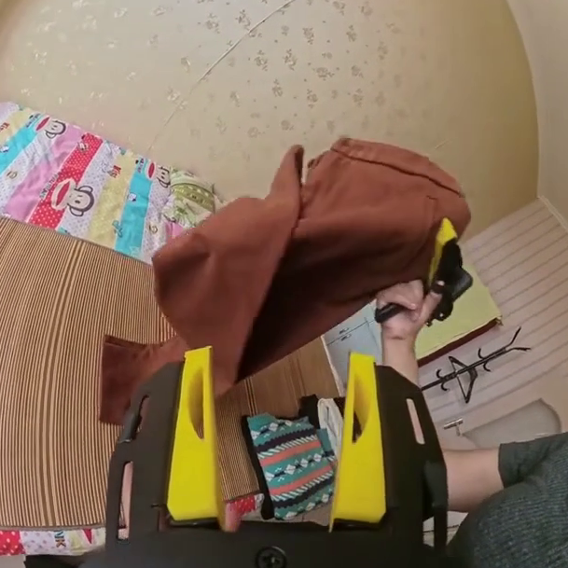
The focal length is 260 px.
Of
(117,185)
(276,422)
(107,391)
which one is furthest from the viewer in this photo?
(117,185)

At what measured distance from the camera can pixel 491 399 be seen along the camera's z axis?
2514 millimetres

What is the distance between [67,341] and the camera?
0.715 meters

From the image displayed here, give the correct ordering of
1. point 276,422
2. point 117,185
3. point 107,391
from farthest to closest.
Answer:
point 117,185 > point 276,422 > point 107,391

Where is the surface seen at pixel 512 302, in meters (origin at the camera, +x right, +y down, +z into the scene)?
(3.108, 0.030, 2.796)

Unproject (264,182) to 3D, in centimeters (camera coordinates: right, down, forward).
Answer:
(-16.6, -88.5, 224.1)

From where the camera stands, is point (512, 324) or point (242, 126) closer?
point (242, 126)

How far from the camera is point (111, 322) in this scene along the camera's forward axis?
35.27 inches

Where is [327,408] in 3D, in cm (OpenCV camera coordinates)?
(23.0, 62.9, 123.1)

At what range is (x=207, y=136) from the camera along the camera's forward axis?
5.983 ft

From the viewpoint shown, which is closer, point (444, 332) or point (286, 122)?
point (286, 122)

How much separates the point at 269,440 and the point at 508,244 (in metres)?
4.175

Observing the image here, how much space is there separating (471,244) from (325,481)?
3.935 metres

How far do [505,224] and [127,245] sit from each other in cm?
459.4

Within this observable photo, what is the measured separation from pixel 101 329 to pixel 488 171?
12.609 ft

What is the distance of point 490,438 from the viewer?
2301 mm

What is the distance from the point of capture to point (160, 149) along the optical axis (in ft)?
5.839

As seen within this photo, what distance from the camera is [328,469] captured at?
0.959 m

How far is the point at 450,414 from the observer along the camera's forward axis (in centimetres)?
272.6

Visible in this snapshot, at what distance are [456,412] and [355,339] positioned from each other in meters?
1.711

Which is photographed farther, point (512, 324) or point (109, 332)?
point (512, 324)

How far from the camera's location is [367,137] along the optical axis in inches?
82.46

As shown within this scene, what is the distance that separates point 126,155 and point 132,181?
31.5 cm
